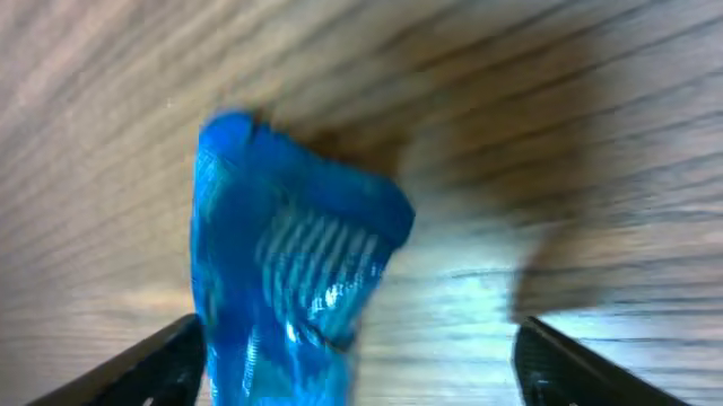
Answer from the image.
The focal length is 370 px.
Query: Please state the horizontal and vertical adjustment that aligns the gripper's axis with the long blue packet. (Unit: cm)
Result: 1.2 cm to the left, then 3.4 cm up.
